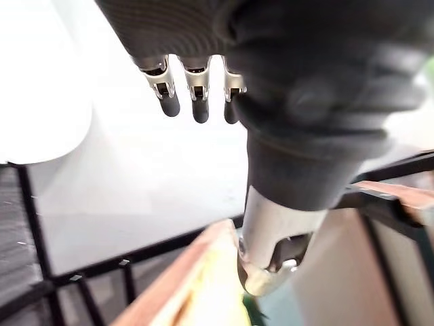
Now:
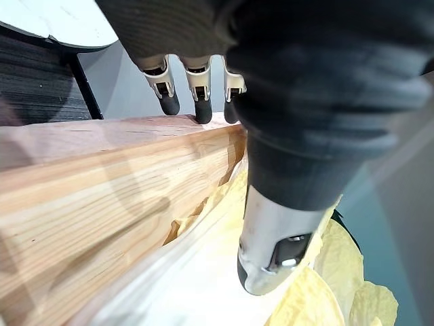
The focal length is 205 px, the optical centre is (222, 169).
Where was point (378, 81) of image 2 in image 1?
on the gripper
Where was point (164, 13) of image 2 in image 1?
on the gripper
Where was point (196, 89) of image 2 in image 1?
on the gripper
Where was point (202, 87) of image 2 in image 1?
on the gripper
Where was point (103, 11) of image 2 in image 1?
on the gripper
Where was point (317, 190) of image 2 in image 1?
on the gripper
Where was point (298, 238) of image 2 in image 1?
on the gripper
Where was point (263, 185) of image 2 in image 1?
on the gripper
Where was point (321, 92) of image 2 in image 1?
on the gripper
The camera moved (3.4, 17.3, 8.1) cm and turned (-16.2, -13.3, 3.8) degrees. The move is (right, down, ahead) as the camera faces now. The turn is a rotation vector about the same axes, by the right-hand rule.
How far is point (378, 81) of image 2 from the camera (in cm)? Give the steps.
Same point in image 1: it moves with the camera, so can't triangulate
Depth ≈ 4.6 cm
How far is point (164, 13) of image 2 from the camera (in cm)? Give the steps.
Same point in image 1: it moves with the camera, so can't triangulate
Depth ≈ 6.2 cm
